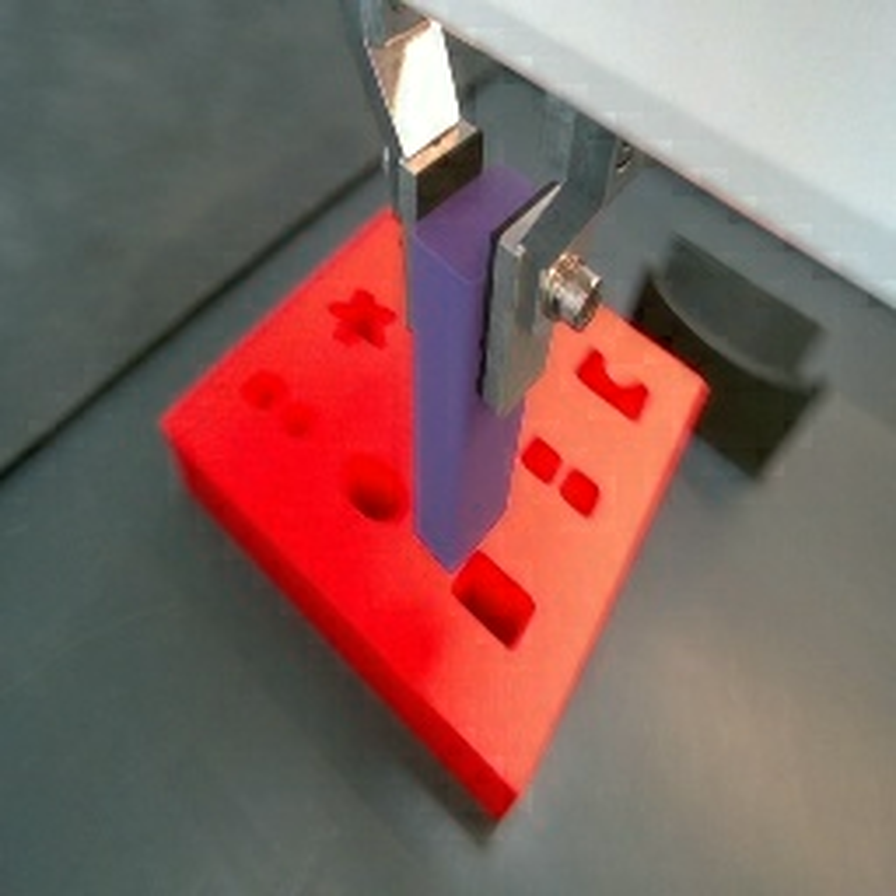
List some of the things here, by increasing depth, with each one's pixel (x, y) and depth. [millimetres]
red board with holes: [299, 439]; 294 mm
black curved block: [750, 348]; 416 mm

